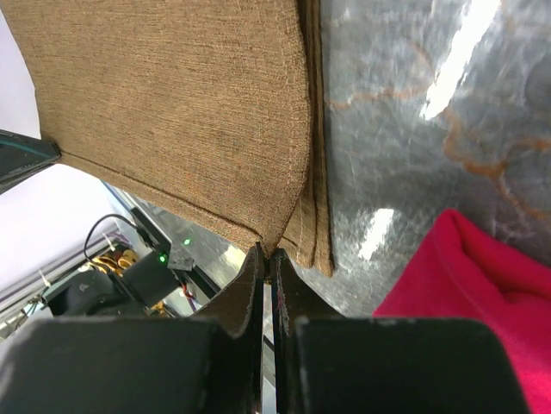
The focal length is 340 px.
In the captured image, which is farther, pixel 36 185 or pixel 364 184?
pixel 36 185

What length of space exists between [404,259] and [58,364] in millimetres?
122

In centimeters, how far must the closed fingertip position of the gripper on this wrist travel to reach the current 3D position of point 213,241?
16.1

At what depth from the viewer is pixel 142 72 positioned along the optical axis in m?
0.16

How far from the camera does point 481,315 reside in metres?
0.08

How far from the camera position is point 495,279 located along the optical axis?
0.09 m

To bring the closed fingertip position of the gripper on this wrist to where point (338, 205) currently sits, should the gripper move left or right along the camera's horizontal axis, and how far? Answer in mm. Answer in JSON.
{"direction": "right", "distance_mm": 29}

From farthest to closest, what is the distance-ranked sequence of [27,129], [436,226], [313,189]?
[27,129]
[313,189]
[436,226]

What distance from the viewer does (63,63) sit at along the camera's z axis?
209 mm

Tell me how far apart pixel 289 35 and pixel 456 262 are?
0.273 ft

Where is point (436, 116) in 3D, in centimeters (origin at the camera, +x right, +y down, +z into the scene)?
(4.4, -2.5, 9.0)

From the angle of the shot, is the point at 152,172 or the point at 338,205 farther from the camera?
the point at 152,172

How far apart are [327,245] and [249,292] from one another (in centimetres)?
7.6

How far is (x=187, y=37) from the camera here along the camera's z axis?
13.4 centimetres

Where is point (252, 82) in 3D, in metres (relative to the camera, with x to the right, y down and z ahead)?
(-0.008, -0.046, 0.124)

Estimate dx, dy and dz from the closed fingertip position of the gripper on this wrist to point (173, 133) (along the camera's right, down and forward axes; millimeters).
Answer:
(-49, -59, 23)

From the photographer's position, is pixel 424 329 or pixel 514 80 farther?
pixel 514 80

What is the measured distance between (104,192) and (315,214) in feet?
1.93

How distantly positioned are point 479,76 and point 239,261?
0.23 meters

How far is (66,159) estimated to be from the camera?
0.26 metres

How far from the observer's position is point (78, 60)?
197 mm

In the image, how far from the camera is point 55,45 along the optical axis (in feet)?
0.67

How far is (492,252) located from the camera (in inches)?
3.47

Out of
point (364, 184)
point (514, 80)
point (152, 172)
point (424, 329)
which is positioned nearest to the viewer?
point (424, 329)

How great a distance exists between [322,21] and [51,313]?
42.9 cm

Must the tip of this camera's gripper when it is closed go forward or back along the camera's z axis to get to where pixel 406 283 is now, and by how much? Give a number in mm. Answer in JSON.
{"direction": "back", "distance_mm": 37}

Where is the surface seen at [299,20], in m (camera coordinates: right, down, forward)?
(0.008, -0.058, 0.103)
